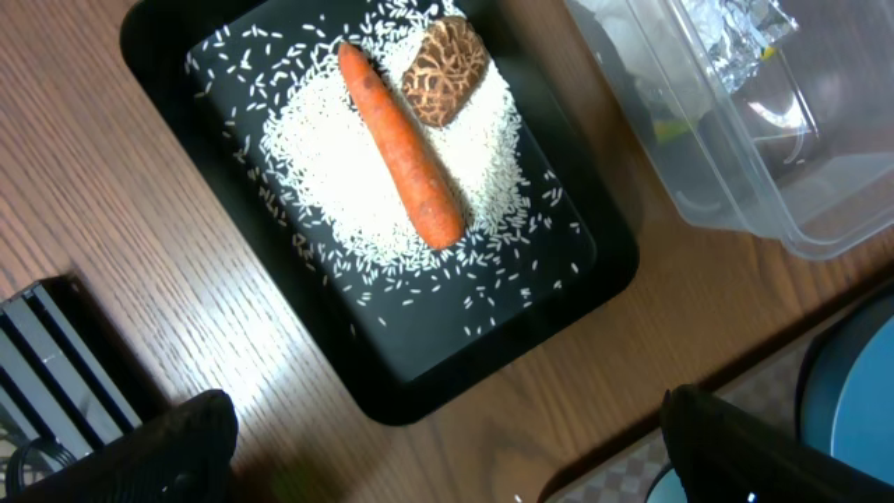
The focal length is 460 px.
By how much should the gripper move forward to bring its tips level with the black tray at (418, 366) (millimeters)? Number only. 164
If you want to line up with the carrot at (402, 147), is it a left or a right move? left
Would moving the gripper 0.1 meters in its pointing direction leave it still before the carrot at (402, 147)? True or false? true
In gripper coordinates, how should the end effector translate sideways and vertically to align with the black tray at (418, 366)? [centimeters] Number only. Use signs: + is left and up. (+2.1, -12.7)
